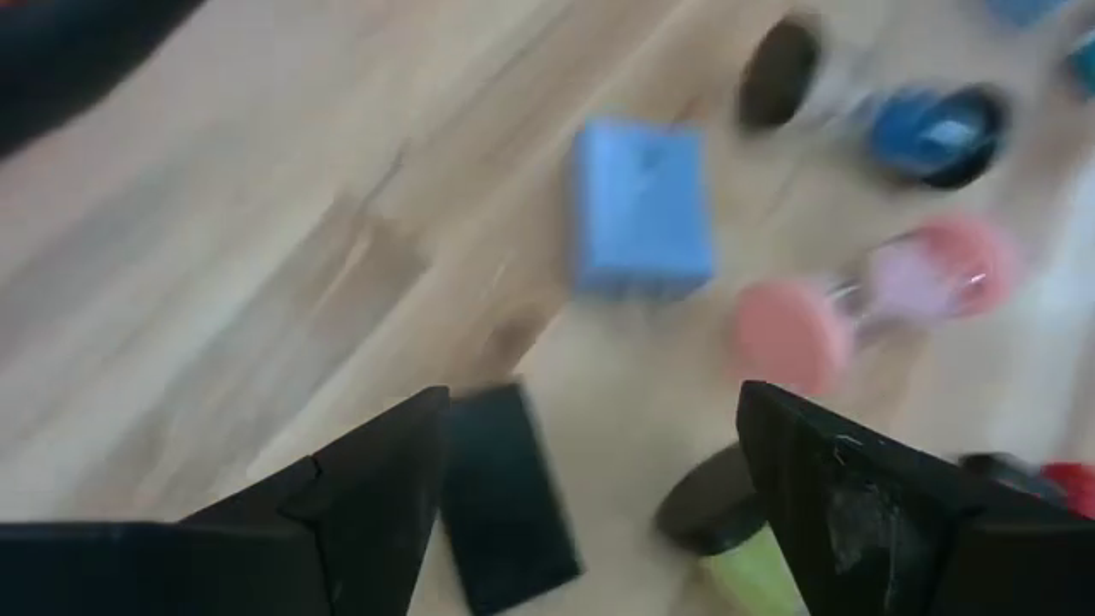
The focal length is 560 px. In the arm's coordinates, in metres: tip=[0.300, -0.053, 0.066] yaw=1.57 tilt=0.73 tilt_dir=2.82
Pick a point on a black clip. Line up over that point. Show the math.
Black clip: pixel (505, 498)
Spot straight below the gripper: (529, 444)
Gap right in the picture ≈ -0.007 m
Gap up in the picture ≈ -0.015 m
Picture right, in the arm's axes = (cos(yaw), sin(yaw)) = (cos(1.57), sin(1.57)) = (0.001, 1.000)
Picture up, in the arm's axes = (-sin(yaw), cos(yaw)) = (-1.000, 0.001)
Move = gap right × picture right + gap up × picture up = -0.007 × (0.001, 1.000) + (-0.015) × (-1.000, 0.001) = (0.015, -0.007) m
Goal = tip + move = (0.300, -0.053) + (0.015, -0.007) = (0.315, -0.060) m
Length of the move = √(0.015² + (-0.007)²) = 0.017 m
Lined up to begin with (within 0.02 m)? 0.017 < 0.02, so yes
